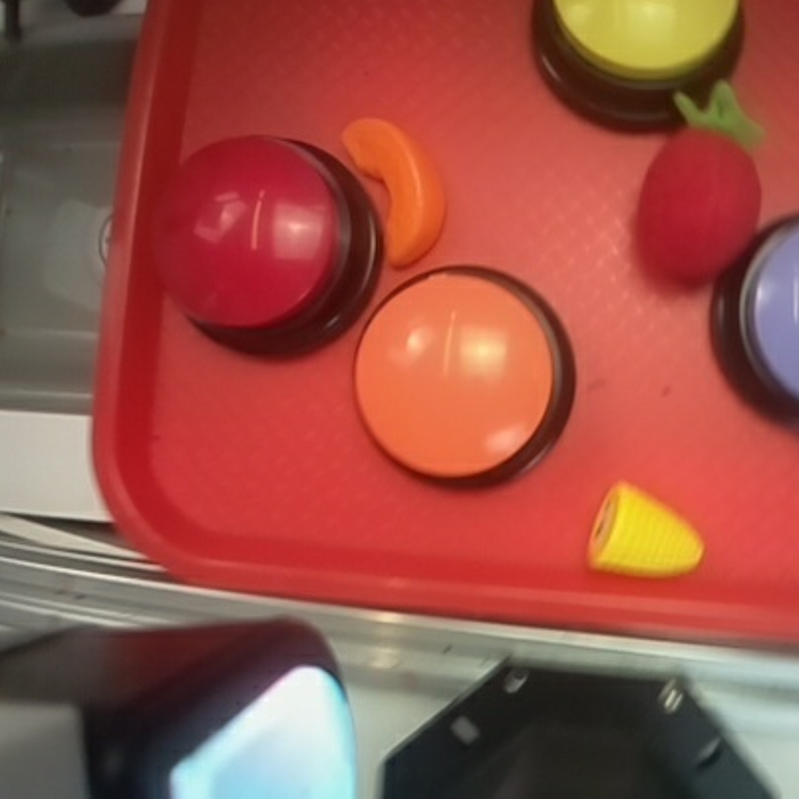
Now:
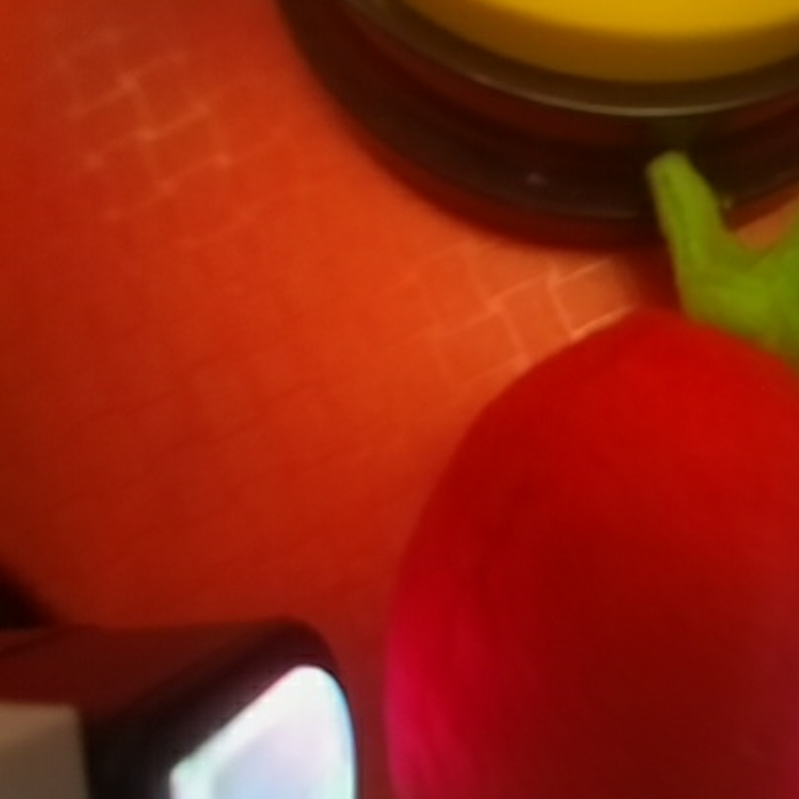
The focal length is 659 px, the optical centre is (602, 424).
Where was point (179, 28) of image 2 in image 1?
[511, 96]
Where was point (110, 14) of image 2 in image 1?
[484, 96]
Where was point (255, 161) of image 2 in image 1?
[551, 132]
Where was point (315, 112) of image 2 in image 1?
[564, 113]
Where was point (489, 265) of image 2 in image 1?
[631, 145]
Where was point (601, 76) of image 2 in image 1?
[660, 80]
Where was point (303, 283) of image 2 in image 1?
[577, 164]
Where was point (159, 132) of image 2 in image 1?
[517, 130]
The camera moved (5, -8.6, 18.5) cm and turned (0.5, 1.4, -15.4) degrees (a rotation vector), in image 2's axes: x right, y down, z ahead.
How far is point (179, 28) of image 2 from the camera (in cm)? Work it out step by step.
Match in image 1: (511, 96)
Lens distortion: too large to triangulate
Depth ≈ 8.2 cm
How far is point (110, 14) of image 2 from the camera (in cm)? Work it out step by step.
Match in image 1: (484, 96)
Lens distortion: too large to triangulate
Depth ≈ 8.1 cm
